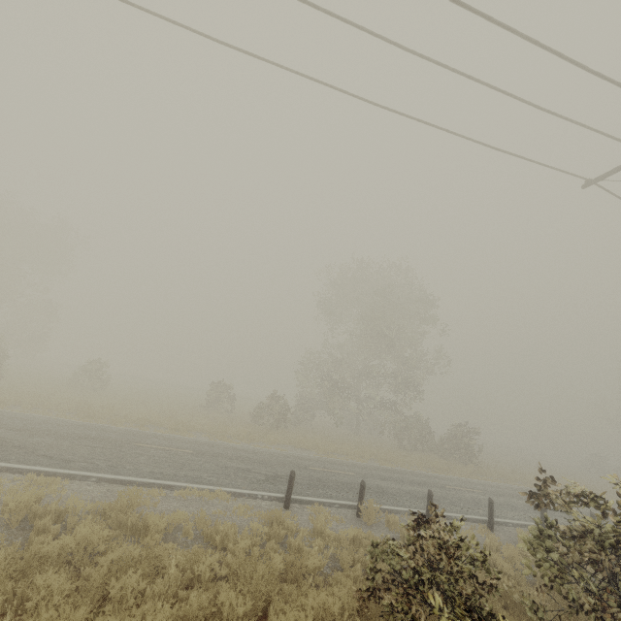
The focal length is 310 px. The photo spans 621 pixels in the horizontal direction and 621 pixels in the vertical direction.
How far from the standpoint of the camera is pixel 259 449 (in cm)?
1623

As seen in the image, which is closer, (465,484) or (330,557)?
(330,557)

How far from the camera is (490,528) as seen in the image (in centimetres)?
1115

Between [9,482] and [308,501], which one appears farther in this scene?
[308,501]

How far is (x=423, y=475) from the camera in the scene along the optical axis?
17672 millimetres

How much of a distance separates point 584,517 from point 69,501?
32.0 feet

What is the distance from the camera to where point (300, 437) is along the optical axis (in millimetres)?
22141

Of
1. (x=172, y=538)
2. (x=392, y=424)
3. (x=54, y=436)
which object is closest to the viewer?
(x=172, y=538)

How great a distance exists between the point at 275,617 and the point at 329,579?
1.87 m

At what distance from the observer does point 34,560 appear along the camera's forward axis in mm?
4777

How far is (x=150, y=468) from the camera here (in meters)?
10.1

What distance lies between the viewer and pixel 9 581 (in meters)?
4.51

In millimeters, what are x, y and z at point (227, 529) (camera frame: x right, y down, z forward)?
(-1807, 4765, 6762)

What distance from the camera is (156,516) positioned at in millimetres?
6555

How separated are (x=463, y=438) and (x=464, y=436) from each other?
0.19 m

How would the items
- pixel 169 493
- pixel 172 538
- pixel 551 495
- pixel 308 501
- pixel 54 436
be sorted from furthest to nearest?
pixel 54 436 > pixel 308 501 > pixel 169 493 > pixel 172 538 > pixel 551 495

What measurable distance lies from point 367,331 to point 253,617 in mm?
24105

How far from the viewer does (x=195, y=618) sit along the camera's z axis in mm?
4602

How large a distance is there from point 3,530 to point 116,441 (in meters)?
6.78

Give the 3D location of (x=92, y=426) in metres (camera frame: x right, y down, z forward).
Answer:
(-9.92, 5.28, 14.13)

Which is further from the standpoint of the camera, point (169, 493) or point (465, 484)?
point (465, 484)
